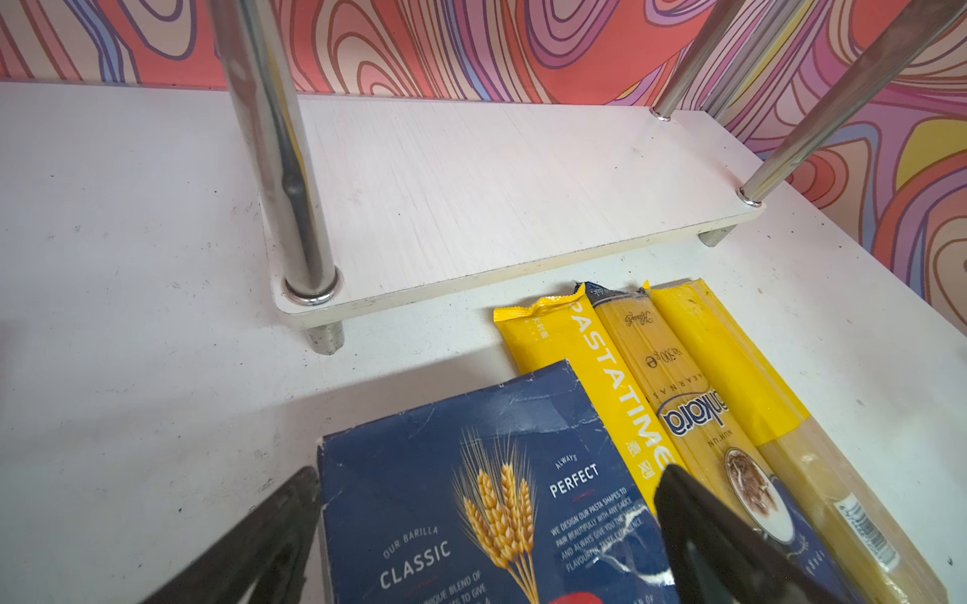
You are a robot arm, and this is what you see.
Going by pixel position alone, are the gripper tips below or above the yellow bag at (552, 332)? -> Below
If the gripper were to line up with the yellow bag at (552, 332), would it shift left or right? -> Right
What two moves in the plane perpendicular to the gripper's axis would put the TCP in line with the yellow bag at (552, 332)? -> Right by 2.0 inches and down by 2.1 inches
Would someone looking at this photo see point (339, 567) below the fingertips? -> Yes
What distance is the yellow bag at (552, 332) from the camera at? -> 10.3 inches
